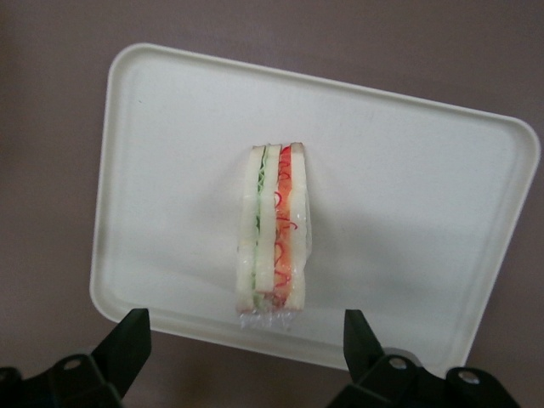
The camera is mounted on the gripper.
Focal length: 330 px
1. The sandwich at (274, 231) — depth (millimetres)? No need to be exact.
236 mm
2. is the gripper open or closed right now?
it's open
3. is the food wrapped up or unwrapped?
it's wrapped in clear plastic.
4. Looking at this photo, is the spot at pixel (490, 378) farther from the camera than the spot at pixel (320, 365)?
No
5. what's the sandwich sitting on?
it's on a white tray.
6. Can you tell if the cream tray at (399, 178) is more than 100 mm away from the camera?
Yes
